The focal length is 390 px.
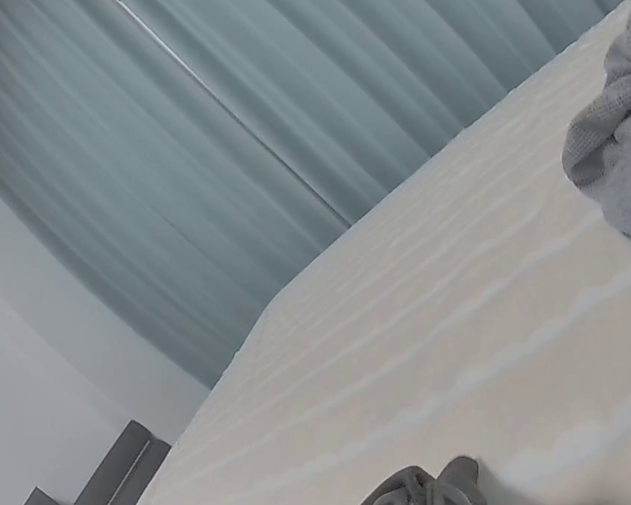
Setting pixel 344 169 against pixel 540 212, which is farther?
pixel 344 169

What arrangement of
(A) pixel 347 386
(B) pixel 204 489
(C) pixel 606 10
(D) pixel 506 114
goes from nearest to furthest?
(A) pixel 347 386, (B) pixel 204 489, (D) pixel 506 114, (C) pixel 606 10

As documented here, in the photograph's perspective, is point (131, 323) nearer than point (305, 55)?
No

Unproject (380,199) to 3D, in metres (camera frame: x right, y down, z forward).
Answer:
(0.244, -0.206, 1.482)

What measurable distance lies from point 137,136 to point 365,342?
1712 mm

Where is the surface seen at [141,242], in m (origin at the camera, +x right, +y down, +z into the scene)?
(-0.924, -0.061, 2.036)

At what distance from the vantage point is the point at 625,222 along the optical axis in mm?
166

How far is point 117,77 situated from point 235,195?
768 millimetres

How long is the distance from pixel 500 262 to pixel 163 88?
5.480 ft

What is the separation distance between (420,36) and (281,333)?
1033 millimetres

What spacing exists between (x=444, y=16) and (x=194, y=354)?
222.8cm

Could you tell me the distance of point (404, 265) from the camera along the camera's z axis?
486 mm

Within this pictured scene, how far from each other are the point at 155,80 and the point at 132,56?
6.39 inches

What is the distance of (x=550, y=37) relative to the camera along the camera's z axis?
1020 mm

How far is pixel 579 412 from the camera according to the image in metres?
0.130

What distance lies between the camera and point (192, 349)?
238.0cm

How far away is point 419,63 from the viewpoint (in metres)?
1.212

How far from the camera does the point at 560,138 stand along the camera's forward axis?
379 mm

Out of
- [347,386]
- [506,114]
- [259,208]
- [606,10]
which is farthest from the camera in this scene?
[259,208]

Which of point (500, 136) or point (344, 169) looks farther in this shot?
point (344, 169)

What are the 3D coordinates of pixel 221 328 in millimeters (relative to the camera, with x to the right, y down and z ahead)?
(-537, 419, 2186)

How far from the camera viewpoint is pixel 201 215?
5.992ft

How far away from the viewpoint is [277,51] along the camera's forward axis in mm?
1358
